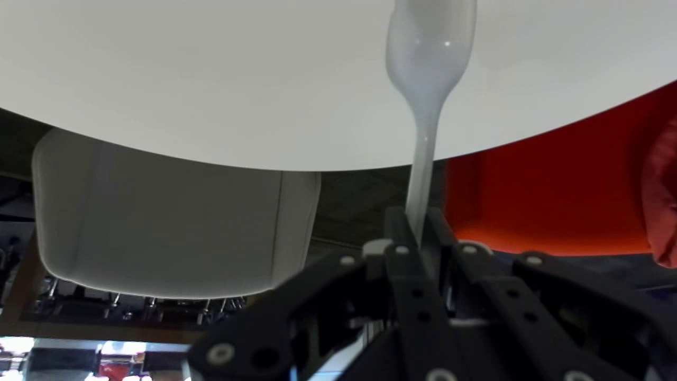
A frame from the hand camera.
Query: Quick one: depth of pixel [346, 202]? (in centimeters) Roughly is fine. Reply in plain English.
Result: 257 cm or so.
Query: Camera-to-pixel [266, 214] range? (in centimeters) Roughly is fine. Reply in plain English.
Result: Roughly 90 cm from the viewpoint.
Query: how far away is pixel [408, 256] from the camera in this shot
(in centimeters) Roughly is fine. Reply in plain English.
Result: I'd estimate 13 cm.
